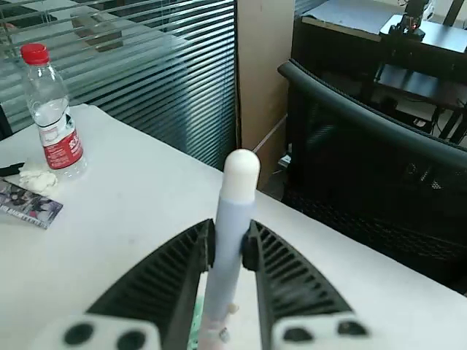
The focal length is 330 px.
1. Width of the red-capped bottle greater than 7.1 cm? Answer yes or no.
no
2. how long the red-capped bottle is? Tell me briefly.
around 20.9 cm
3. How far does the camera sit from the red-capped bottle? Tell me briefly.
It's about 46.7 cm away.
